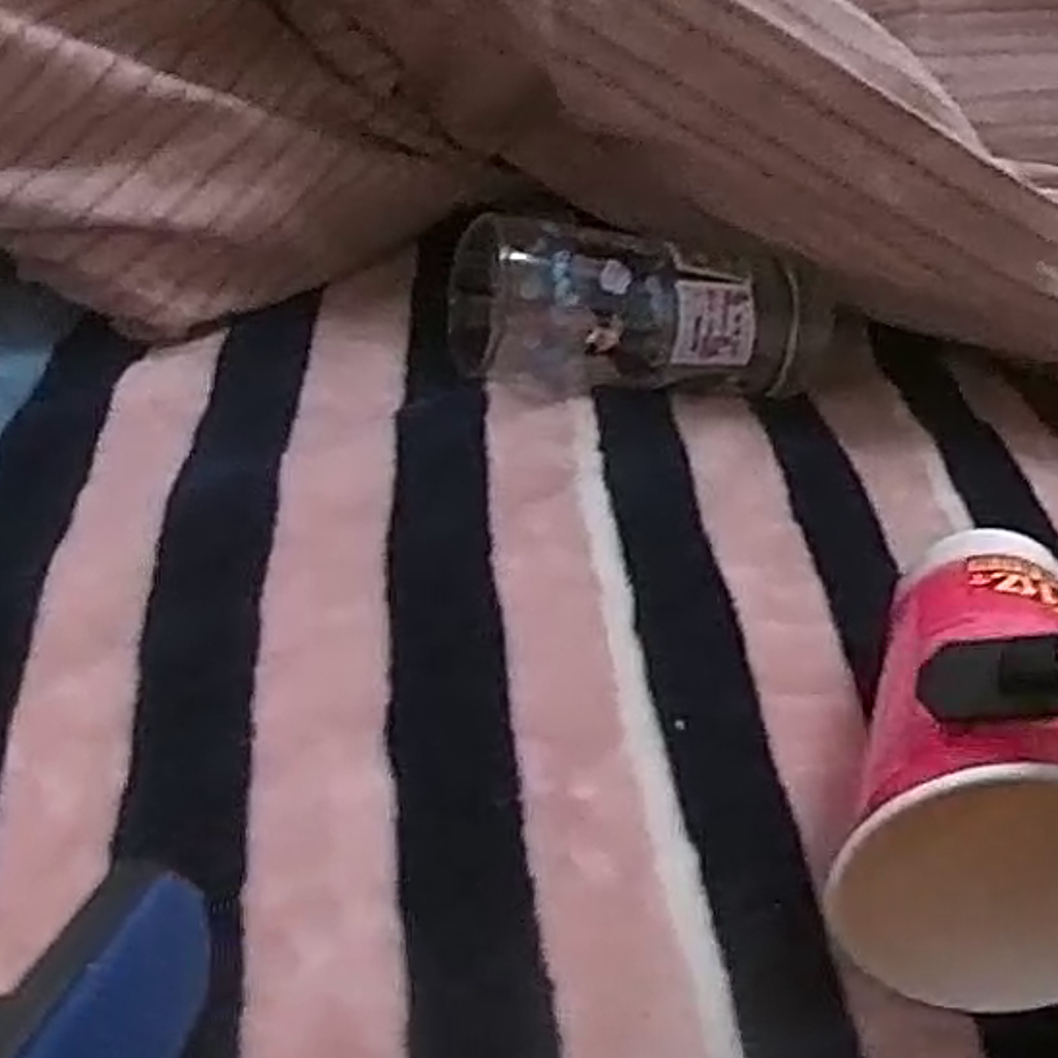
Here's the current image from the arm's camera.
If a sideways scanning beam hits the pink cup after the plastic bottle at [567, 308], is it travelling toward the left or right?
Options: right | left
right
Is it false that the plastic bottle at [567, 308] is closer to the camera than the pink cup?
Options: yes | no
yes
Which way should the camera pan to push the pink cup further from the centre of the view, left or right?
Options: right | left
left
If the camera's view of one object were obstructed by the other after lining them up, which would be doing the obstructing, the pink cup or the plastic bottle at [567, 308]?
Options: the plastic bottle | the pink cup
the pink cup
